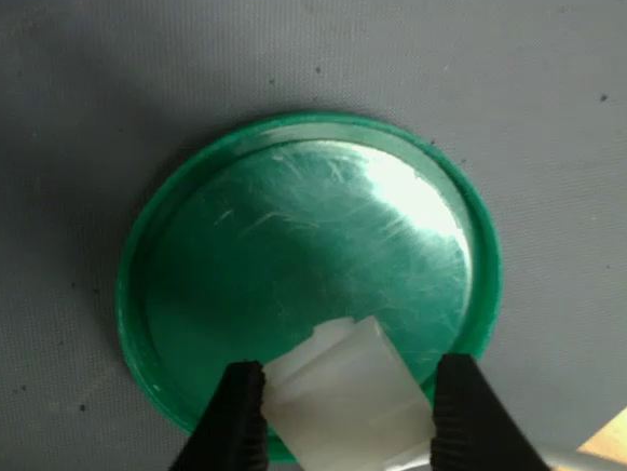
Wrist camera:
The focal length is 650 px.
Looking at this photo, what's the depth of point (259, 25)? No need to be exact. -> about 13 centimeters
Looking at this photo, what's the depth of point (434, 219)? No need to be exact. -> about 15 centimeters
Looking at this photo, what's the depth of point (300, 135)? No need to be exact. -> about 14 centimeters
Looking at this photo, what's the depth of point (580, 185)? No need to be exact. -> about 16 centimeters
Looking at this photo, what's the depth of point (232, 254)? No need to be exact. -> about 15 centimeters
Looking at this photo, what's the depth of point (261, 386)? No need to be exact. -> about 12 centimeters
